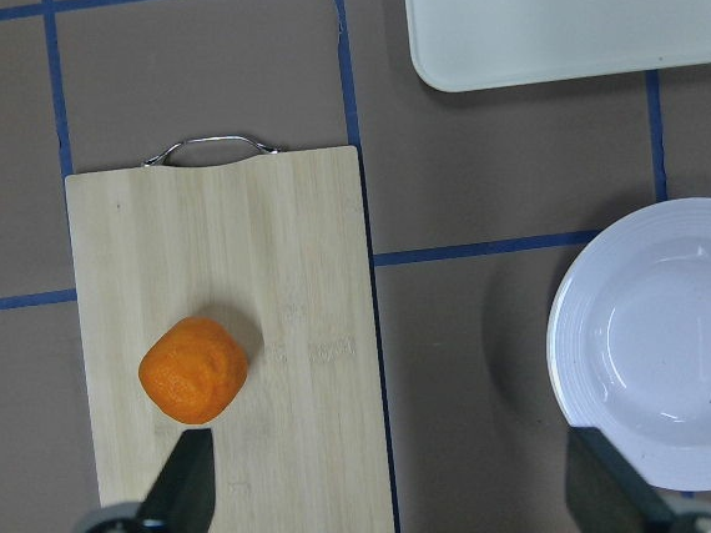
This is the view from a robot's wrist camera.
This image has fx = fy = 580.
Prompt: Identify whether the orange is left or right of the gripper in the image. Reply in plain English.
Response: The orange? left.

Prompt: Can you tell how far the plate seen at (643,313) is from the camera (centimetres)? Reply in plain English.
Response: 46.3 cm or so.

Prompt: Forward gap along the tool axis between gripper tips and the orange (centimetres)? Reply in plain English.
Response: Looks like 24.7 cm.

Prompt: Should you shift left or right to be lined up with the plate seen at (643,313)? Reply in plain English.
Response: Easy: right.

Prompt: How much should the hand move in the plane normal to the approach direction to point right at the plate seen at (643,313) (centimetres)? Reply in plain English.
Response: Move the gripper 23.1 cm right and 3.7 cm down.

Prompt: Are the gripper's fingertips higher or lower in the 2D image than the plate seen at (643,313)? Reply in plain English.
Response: In the 2D image, the gripper's fingertips appear lower than the plate seen at (643,313).

